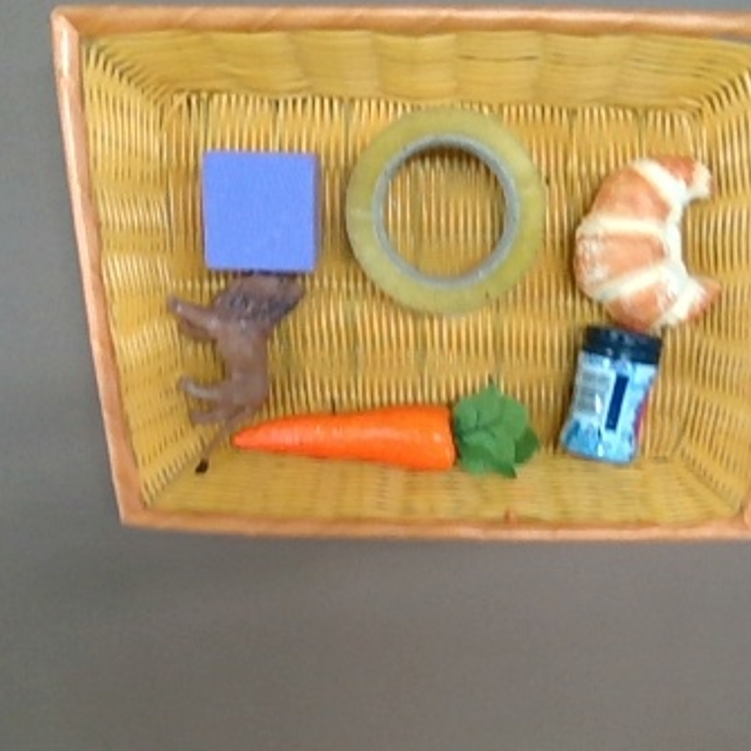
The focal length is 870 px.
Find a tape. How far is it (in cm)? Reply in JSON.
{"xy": [432, 129], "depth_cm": 48.8}
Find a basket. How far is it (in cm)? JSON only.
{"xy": [163, 84], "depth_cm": 49.0}
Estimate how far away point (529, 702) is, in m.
0.63
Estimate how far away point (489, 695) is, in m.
0.63
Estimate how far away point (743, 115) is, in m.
0.49
